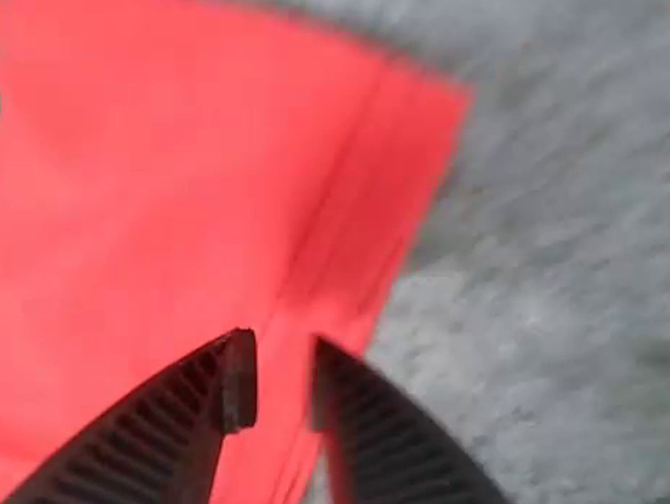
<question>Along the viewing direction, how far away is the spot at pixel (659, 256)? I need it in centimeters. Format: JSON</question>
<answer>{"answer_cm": 14.3}</answer>
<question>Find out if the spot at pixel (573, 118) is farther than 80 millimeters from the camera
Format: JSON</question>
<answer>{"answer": true}</answer>
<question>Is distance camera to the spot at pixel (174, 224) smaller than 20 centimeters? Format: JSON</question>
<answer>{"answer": true}</answer>
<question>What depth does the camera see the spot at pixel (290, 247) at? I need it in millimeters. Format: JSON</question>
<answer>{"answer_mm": 140}</answer>
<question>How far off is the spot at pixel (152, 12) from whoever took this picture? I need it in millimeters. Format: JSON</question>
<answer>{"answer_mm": 116}</answer>
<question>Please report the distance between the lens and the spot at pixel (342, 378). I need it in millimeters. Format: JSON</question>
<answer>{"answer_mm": 118}</answer>
